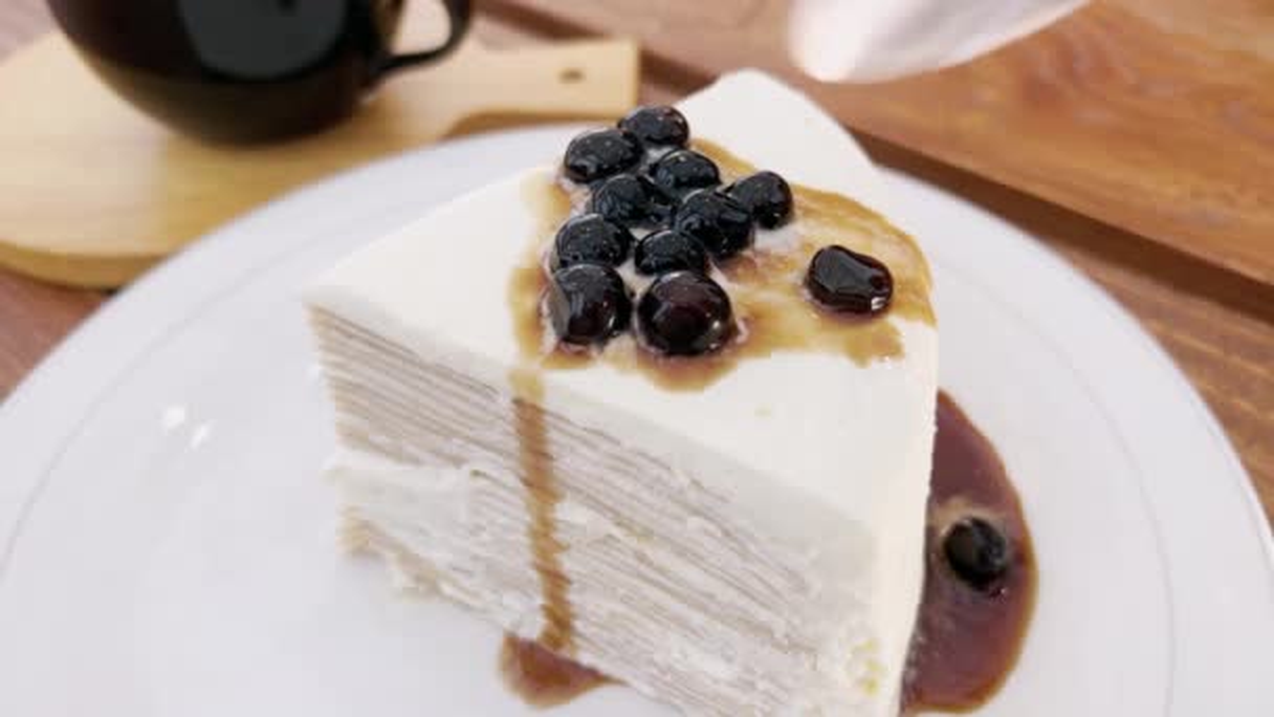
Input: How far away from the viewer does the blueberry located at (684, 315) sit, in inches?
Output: 8.1 inches
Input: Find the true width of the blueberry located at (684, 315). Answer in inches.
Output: 0.4 inches
